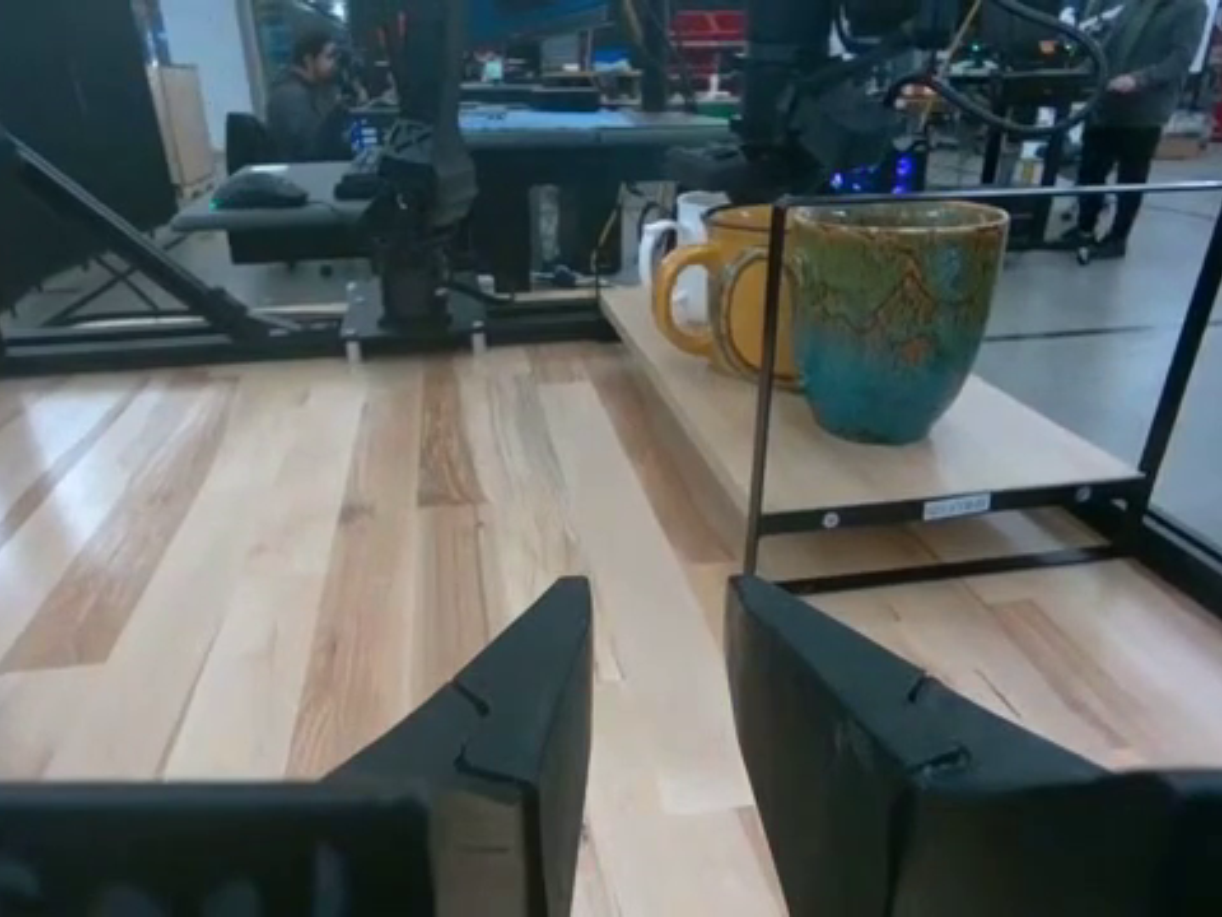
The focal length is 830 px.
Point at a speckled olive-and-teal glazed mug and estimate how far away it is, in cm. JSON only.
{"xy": [894, 263], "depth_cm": 38.1}
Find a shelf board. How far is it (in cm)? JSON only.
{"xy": [996, 447], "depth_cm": 43.4}
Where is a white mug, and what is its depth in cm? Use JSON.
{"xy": [691, 294], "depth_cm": 54.4}
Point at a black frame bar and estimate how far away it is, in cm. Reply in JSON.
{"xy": [1126, 492], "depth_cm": 40.6}
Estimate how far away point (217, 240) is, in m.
1.05
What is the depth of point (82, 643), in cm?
36.9
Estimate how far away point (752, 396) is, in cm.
49.8
